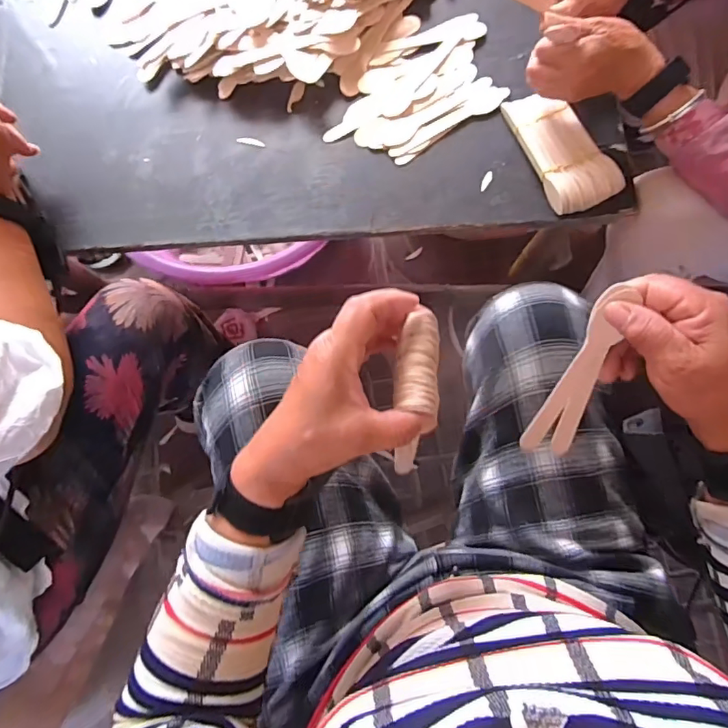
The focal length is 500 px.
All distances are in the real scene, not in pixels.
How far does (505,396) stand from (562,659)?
0.829 ft

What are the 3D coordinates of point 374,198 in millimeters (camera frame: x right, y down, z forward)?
(13, -192, 573)

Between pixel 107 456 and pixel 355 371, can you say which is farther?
pixel 107 456

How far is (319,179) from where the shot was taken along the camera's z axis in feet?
1.900

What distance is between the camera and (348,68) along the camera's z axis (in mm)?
592

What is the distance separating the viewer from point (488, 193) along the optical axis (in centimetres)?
56.6

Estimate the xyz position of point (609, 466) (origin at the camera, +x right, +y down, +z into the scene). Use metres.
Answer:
(0.233, 0.097, 0.468)

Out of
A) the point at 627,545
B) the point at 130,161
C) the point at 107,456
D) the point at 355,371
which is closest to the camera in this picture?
the point at 355,371

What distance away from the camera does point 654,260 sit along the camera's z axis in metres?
0.582

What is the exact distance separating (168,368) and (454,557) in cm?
37.5

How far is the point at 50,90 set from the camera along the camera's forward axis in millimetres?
630

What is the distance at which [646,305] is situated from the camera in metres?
0.317

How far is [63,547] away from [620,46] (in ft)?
2.436

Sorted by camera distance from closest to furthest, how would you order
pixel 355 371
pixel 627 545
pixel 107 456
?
pixel 355 371 → pixel 627 545 → pixel 107 456

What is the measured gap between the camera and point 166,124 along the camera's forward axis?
0.615 metres

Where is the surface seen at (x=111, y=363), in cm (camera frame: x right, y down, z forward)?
(-25.4, -0.1, 52.6)

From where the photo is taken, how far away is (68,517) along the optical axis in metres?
0.517

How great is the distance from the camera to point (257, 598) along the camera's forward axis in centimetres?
33.1

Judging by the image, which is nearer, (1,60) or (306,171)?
(306,171)

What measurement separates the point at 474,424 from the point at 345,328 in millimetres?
260

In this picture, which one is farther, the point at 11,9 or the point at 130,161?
the point at 11,9

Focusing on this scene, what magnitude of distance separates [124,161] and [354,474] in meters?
0.454

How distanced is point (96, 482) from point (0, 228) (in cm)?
25.9
